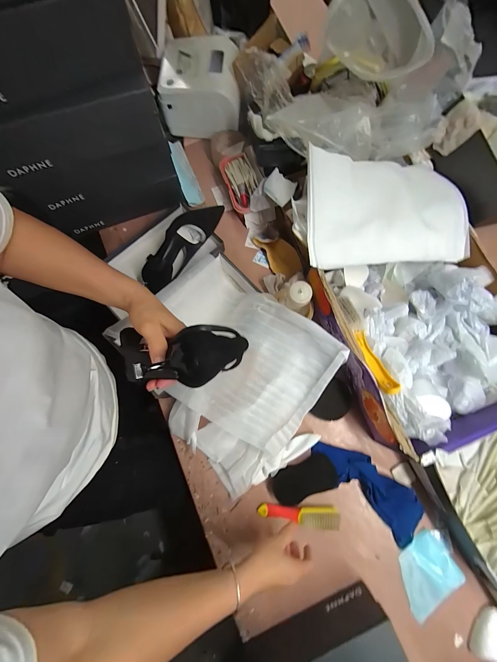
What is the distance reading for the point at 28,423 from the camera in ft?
0.815

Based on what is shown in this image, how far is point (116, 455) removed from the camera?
486 mm

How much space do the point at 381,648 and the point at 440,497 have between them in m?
0.255

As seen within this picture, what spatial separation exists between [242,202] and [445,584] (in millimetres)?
908

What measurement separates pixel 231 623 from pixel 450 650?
605 millimetres

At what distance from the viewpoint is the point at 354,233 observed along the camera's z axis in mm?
491

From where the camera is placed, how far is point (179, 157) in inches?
27.51

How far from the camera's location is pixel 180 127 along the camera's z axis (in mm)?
683

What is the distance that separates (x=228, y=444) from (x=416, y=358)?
40.8 centimetres

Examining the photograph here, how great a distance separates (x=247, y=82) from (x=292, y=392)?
0.679 m

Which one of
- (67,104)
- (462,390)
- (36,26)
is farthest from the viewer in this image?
(462,390)

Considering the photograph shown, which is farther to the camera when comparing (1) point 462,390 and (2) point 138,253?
(2) point 138,253

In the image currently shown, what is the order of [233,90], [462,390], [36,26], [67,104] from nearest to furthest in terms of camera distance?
[36,26], [67,104], [462,390], [233,90]

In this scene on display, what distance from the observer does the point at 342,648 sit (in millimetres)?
408

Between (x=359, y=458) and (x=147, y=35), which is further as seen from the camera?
(x=147, y=35)

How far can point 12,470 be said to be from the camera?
22.4 cm

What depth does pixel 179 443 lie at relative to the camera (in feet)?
1.823

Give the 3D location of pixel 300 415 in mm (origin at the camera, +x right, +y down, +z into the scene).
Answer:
(92, 152, 467)

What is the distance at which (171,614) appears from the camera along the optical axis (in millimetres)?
309

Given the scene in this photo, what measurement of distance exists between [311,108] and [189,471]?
784mm

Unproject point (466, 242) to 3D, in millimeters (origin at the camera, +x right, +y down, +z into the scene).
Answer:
(420, -172, 504)

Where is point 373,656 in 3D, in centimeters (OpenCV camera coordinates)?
(18.8, 49.2, 39.4)

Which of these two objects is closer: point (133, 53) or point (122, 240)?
point (133, 53)
